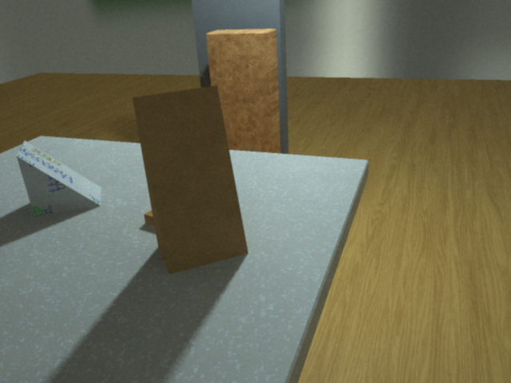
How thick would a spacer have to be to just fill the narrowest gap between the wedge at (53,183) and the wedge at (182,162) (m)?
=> about 0.143 meters
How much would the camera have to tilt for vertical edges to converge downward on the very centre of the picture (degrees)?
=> about 65 degrees
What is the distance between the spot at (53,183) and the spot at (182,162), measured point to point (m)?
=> about 0.216 meters
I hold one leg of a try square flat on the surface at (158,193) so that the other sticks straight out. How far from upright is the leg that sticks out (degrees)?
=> about 71 degrees
